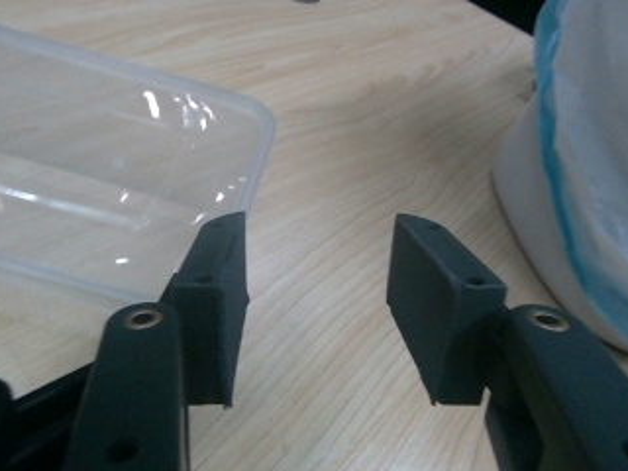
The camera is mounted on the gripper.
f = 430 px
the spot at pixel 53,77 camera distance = 0.263m
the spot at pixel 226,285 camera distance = 0.080m
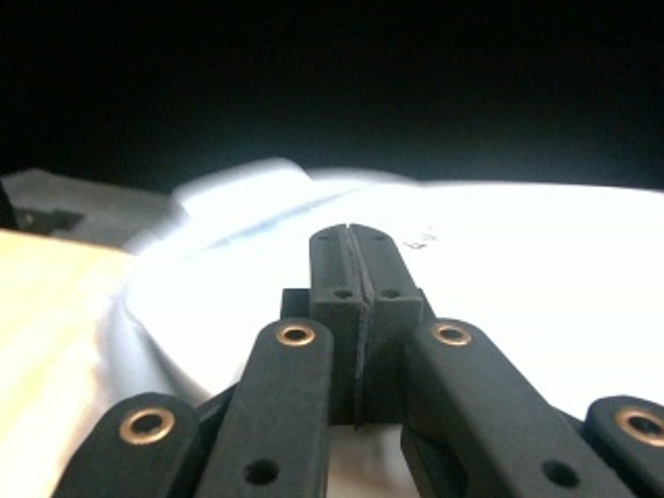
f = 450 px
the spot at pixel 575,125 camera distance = 1.140m
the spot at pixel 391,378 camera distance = 0.085m
